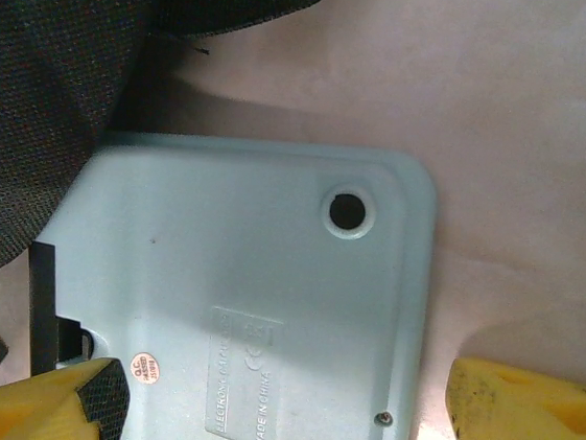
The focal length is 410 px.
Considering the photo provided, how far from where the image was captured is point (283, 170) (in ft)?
0.302

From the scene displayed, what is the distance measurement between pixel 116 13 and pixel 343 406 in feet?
0.330

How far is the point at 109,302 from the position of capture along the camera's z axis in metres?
0.110

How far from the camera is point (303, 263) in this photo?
9.3 cm

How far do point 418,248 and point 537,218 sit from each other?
24 mm

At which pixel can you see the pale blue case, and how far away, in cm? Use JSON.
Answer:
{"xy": [254, 271], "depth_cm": 9.7}

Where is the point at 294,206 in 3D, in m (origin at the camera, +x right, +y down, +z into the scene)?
(0.000, -0.003, 0.092)

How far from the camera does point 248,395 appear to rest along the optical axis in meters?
0.102

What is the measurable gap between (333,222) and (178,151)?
43 mm

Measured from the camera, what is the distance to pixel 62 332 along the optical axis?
4.45 inches

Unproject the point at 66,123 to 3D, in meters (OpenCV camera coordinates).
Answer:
(-0.054, -0.023, 0.096)

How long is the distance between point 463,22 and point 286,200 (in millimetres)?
52

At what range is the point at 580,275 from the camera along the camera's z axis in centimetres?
8.0

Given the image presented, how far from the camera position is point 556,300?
0.270 feet

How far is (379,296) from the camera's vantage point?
0.088 meters
